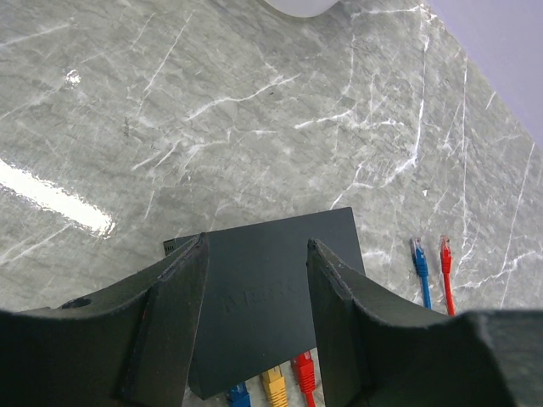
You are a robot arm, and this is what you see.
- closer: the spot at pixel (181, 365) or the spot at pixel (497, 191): The spot at pixel (181, 365).
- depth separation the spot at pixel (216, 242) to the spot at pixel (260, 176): 2.3 inches.
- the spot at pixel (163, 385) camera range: 3.6 inches.
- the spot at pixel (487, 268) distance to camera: 17.7 inches.
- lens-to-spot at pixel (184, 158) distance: 9.6 inches.
